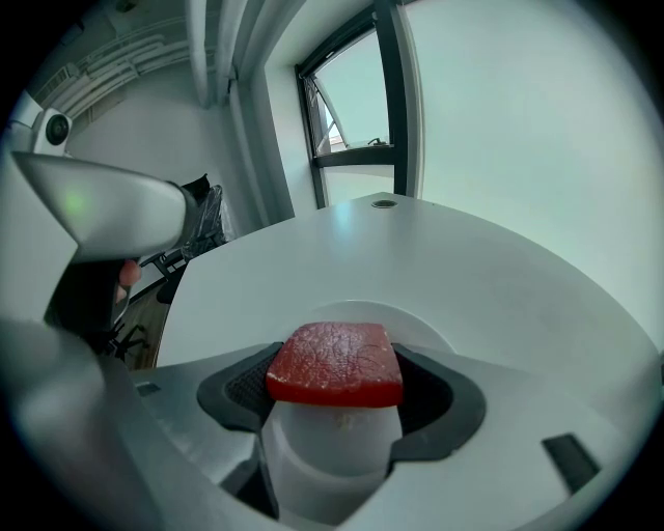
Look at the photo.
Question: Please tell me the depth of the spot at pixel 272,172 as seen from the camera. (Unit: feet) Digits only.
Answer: 4.9

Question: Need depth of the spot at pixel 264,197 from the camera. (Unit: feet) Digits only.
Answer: 5.9

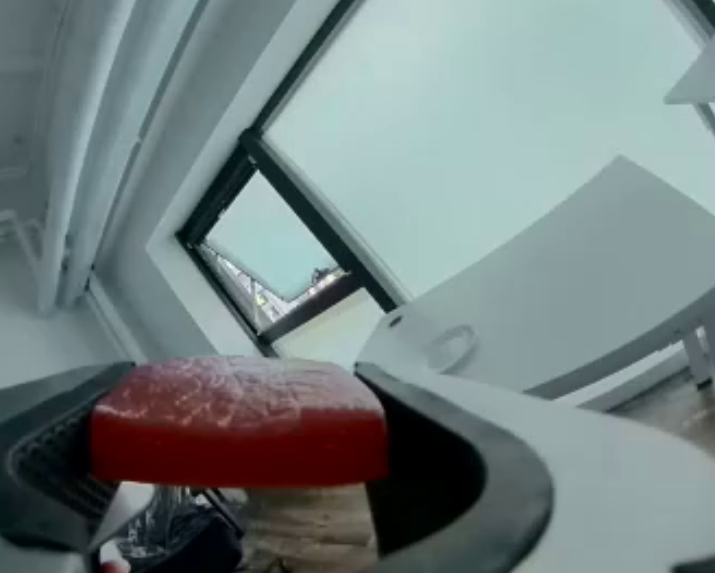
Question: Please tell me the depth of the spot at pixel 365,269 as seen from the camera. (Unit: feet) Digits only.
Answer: 4.9

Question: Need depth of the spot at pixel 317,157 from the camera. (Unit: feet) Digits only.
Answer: 4.6

